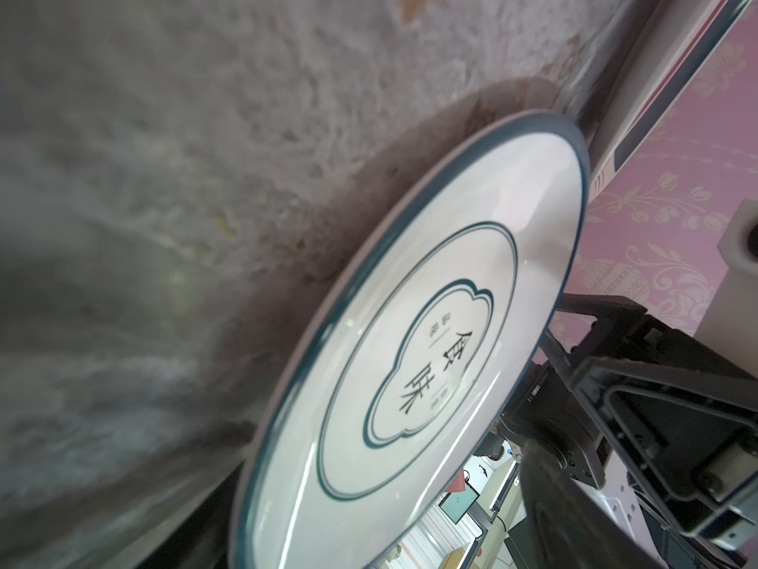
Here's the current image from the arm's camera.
To face the cream plate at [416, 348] head-on, the hand should translate 7 mm right and 21 mm up.
Projected onto the approach axis, the distance from the fingertips to the cream plate comes to 24 mm.
